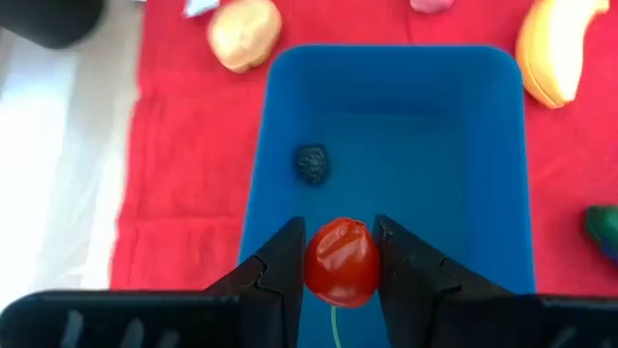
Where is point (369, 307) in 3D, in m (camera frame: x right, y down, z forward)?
(0.035, 0.078, 0.187)

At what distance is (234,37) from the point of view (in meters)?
0.228

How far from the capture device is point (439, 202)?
0.652 feet

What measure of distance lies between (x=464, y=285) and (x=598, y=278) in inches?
6.87

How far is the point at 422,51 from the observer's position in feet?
0.533

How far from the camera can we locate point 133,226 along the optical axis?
0.226m

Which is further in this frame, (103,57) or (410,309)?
(103,57)

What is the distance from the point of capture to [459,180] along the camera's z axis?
20.1 cm

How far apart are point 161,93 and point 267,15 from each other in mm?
108

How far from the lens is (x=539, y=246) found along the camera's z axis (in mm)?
182

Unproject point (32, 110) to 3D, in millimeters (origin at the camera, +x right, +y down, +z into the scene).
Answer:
(-247, -59, 273)

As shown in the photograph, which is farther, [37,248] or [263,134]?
[37,248]

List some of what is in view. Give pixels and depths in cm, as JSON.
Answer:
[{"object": "tan potato", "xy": [244, 35], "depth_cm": 22.6}, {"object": "small red round fruit", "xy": [340, 263], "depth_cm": 8.8}]

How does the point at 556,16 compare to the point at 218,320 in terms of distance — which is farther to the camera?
the point at 556,16

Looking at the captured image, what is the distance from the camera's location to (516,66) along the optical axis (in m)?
0.145

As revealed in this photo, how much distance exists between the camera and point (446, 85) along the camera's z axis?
18.5 centimetres

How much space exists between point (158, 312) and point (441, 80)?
0.616ft

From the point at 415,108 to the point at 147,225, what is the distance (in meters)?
0.206
